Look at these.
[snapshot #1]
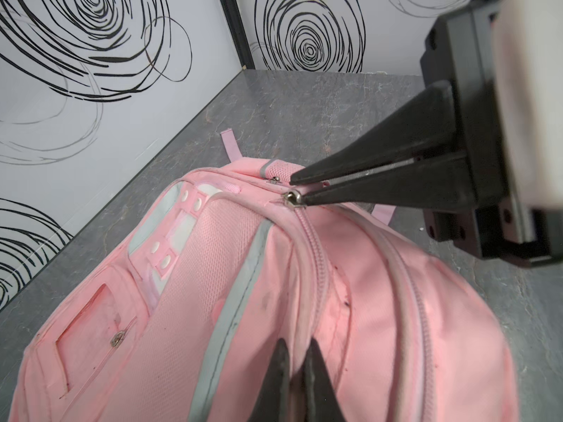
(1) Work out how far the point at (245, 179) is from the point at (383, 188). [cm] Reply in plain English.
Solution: The estimated distance from the point at (383, 188) to the point at (245, 179) is 11.0 centimeters.
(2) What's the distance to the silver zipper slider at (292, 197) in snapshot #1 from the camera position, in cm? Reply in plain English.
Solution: Measured from the camera, the silver zipper slider at (292, 197) in snapshot #1 is 12.1 centimeters away.
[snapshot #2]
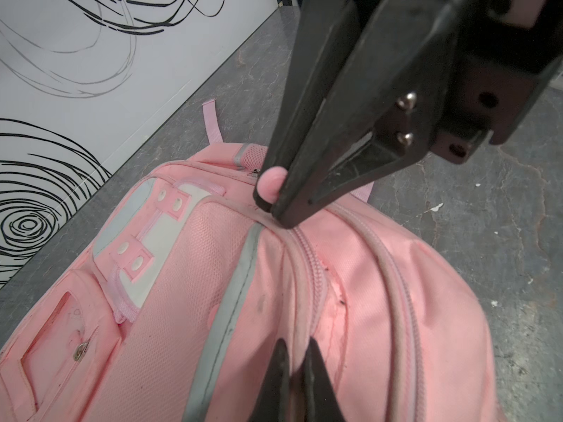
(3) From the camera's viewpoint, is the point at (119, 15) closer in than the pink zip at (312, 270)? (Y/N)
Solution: N.
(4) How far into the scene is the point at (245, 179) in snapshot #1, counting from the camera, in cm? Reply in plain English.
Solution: The point at (245, 179) in snapshot #1 lies at roughly 18.2 centimeters from the camera.
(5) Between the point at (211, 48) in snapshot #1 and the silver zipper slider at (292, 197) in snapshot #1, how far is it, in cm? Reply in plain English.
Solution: The direct distance between the silver zipper slider at (292, 197) in snapshot #1 and the point at (211, 48) in snapshot #1 works out to 69.3 centimeters.
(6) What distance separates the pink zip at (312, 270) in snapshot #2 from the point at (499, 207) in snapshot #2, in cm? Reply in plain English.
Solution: The point at (499, 207) in snapshot #2 lies at a distance from the pink zip at (312, 270) in snapshot #2 of about 27.0 centimeters.
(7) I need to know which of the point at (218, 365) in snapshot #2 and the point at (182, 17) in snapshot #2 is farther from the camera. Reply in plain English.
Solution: Comparing the point at (218, 365) in snapshot #2 with the point at (182, 17) in snapshot #2, the object at greater depth is the point at (182, 17) in snapshot #2.
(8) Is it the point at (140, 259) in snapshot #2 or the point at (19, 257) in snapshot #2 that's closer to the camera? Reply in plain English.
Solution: The point at (140, 259) in snapshot #2 and the point at (19, 257) in snapshot #2 differ in depth, and the closer of them is the point at (140, 259) in snapshot #2.
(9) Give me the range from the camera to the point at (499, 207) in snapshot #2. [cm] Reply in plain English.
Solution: The camera sees the point at (499, 207) in snapshot #2 at a depth of 24.3 centimeters.
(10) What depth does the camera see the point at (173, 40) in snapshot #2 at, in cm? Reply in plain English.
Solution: From where the picture was taken, the point at (173, 40) in snapshot #2 is about 51.2 centimeters away.
